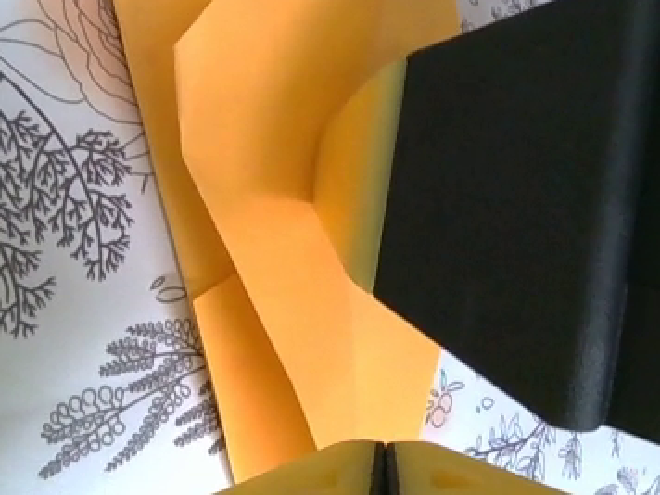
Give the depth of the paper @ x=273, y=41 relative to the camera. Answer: About 13.4 cm from the camera.
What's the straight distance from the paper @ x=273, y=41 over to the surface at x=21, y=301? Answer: It's about 6.3 cm.
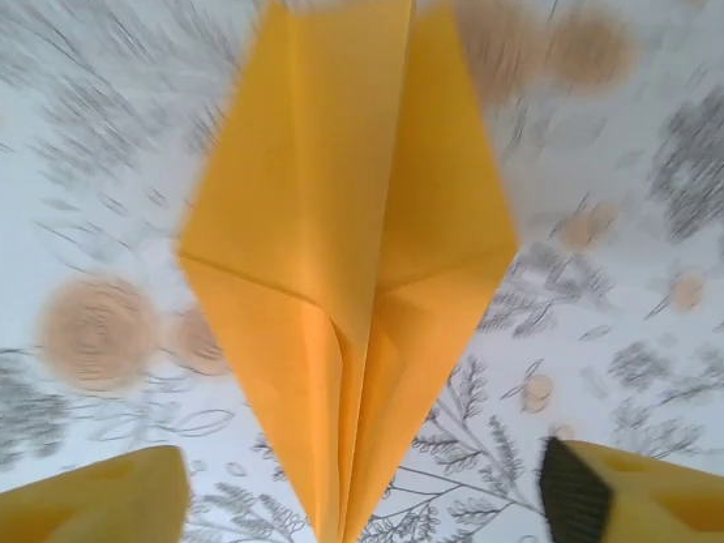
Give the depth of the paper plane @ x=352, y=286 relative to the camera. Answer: About 16.6 cm from the camera.
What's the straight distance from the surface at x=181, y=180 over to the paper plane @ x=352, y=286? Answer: It's about 7.4 cm.
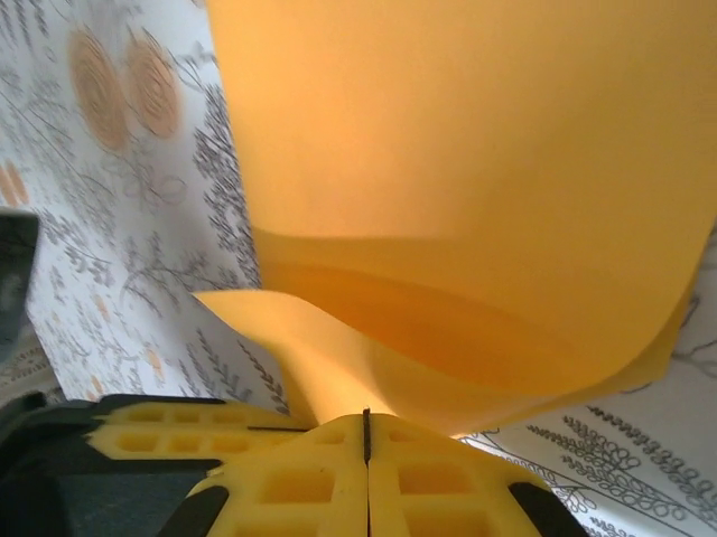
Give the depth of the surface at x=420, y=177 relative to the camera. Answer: About 7.9 cm from the camera.
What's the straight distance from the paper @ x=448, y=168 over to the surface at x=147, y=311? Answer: It's about 17.6 cm.
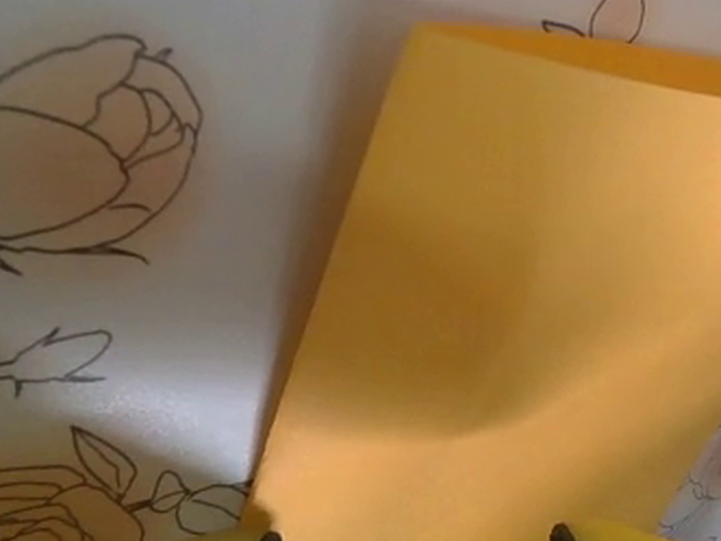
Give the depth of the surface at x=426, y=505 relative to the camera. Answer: About 10.8 cm from the camera.
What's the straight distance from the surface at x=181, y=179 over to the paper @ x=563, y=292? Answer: It's about 5.1 cm.
